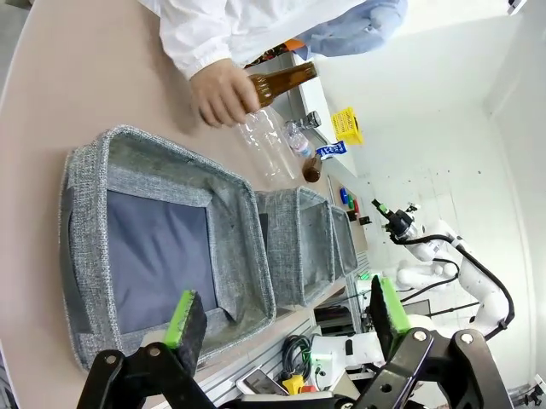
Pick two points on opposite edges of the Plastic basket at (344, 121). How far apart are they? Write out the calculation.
Actual size: about 27.3 cm
Edge pixels: (340, 112), (352, 144)
Apparent size = sqrt((352 - 340)^2 + (144 - 112)^2) = 34 px
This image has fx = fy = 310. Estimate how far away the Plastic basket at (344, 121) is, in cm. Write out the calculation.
Depth = focal length * actual size / apparent size = 310 * 27.3 / 34 = 248.9 cm
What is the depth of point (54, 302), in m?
0.221
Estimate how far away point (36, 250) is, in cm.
21.7
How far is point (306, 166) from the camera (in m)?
1.028
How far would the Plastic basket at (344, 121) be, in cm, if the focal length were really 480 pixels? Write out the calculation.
Depth = focal length * actual size / apparent size = 480 * 27.3 / 34 = 385.4 cm
